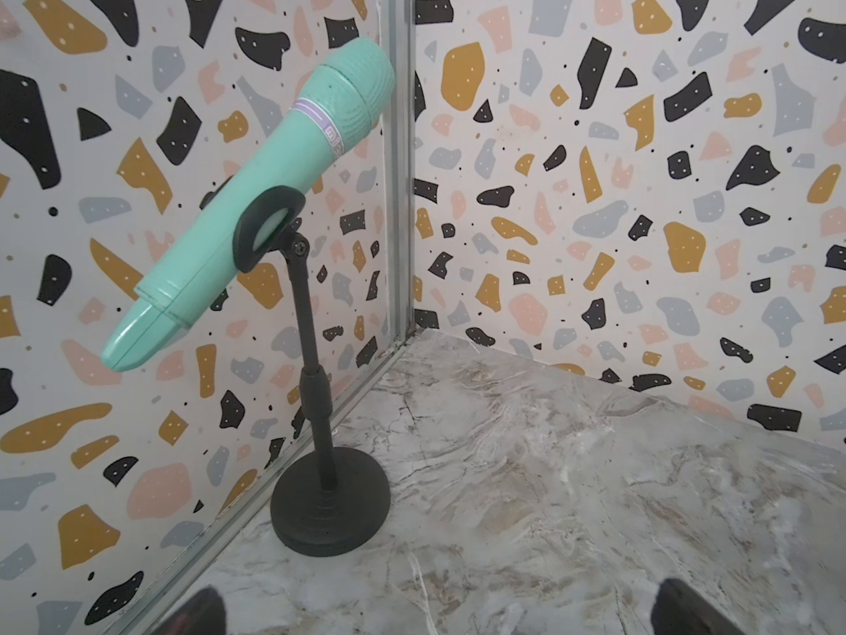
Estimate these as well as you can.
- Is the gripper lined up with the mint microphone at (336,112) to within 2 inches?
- No.
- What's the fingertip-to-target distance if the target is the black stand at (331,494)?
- The fingertips are 13.4 inches from the black stand.
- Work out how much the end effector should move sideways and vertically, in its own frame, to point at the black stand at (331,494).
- The gripper should go 4.0 inches left and 8.1 inches down.
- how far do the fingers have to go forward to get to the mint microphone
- 8.8 inches along the approach axis.
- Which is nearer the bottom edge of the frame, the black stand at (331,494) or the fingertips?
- The fingertips are closer to the bottom edge than the black stand at (331,494).
